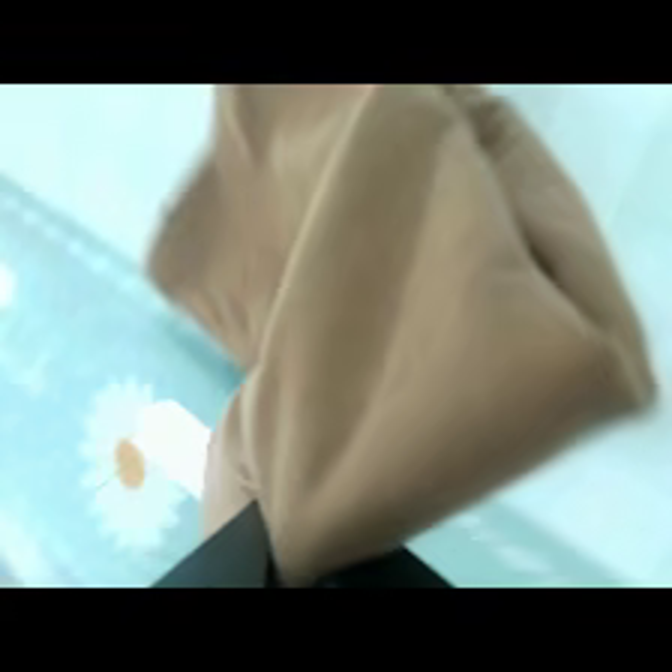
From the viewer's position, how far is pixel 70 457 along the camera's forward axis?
1.828ft

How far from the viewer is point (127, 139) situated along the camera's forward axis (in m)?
0.454

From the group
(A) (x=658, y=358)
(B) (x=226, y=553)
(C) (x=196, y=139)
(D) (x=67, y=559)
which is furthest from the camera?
(D) (x=67, y=559)

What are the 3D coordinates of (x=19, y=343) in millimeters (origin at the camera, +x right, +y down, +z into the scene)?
(-233, -26, 588)

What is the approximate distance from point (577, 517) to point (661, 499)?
3.4 cm

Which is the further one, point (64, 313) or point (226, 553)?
point (64, 313)

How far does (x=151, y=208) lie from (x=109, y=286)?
74 mm

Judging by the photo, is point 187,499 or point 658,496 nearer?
point 658,496

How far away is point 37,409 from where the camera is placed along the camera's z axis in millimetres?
582

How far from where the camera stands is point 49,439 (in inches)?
22.63

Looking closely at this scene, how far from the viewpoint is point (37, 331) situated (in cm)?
56.7

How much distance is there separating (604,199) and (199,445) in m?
0.283

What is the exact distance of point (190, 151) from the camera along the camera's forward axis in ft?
1.358

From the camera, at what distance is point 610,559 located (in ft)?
0.920

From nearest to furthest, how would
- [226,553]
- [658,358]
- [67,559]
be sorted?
[226,553] < [658,358] < [67,559]

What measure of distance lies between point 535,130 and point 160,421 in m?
0.305

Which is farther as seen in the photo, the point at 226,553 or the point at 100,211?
the point at 100,211

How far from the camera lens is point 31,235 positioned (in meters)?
0.555

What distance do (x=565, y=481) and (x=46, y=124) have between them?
1.461 ft

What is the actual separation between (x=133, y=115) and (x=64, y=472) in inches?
11.36

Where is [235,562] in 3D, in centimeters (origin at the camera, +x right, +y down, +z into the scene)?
(-1.2, 3.9, 14.1)

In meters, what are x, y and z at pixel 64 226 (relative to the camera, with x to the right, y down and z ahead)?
(-0.172, -0.111, 0.521)

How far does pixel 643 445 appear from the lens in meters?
0.264
